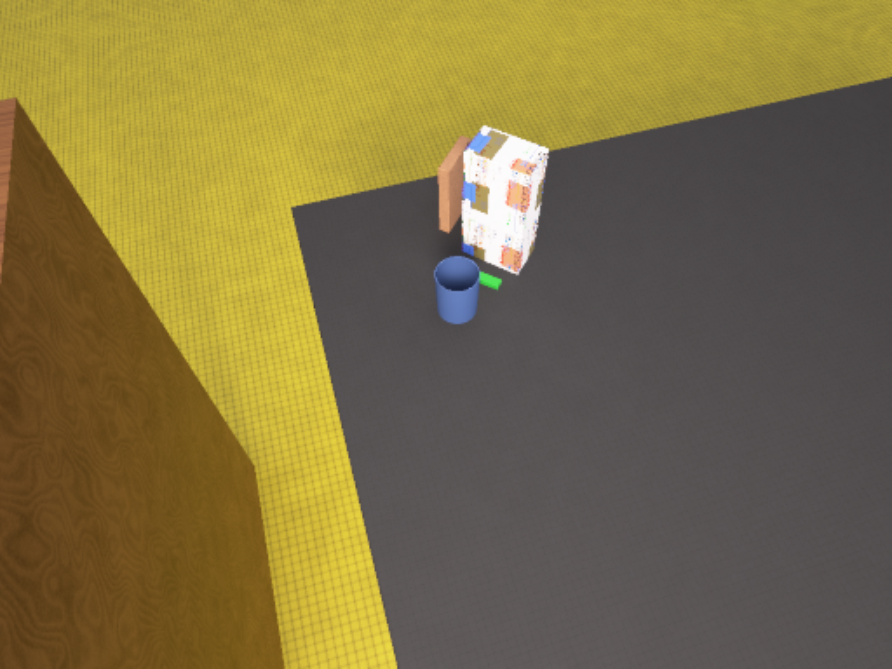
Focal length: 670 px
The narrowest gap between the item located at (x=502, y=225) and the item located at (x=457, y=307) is 6 cm.
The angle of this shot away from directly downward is 33 deg.
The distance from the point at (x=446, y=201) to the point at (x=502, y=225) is 9 cm.
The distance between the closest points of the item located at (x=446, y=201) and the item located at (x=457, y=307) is 10 cm.
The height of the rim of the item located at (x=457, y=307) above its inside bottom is 7 cm.
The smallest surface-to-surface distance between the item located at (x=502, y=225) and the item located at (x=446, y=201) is 3 cm.
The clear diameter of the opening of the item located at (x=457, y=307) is 5 cm.
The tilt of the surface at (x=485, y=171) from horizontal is 90 deg.
